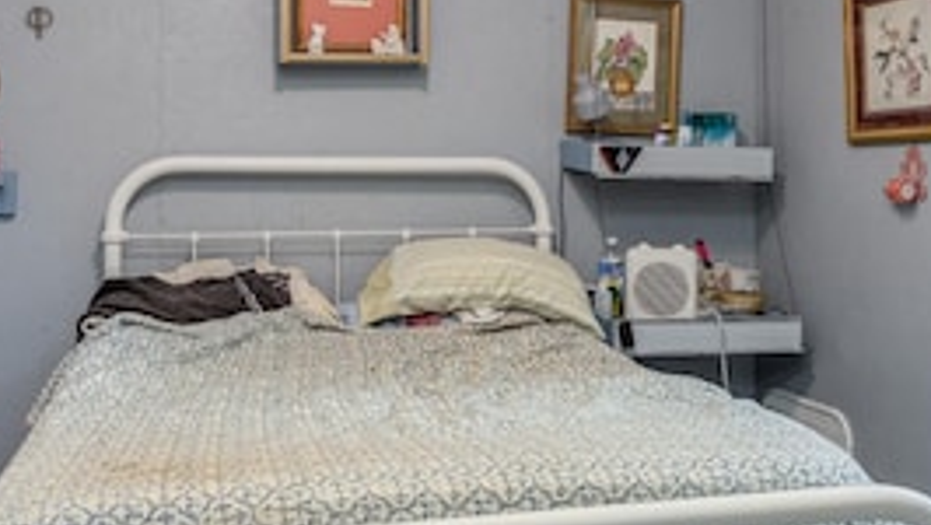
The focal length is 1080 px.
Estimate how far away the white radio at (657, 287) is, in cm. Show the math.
Edge pixels: (661, 246), (661, 320)
Physical span ≈ 23.9 cm
Apparent span = 320 − 246 = 74 px
Depth = focal length × physical span / apparent span = 1080 × 23.9 / 74 = 348.8 cm
